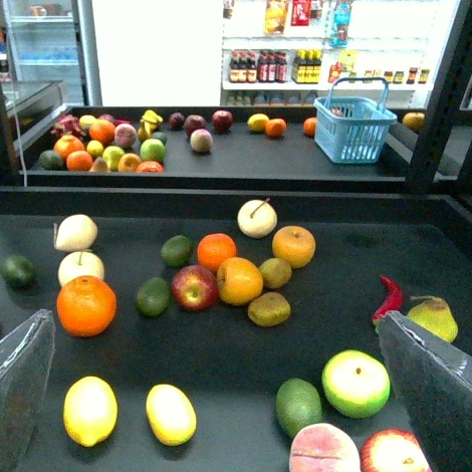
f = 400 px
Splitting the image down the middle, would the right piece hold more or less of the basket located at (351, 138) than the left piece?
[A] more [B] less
[A]

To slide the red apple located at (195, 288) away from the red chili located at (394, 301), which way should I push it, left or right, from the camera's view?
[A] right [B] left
[B]

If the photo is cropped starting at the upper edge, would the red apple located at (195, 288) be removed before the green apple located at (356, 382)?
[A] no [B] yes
[B]

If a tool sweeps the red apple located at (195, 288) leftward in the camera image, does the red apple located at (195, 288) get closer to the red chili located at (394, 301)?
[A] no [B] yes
[A]

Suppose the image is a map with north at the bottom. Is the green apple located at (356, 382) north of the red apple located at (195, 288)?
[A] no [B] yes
[B]

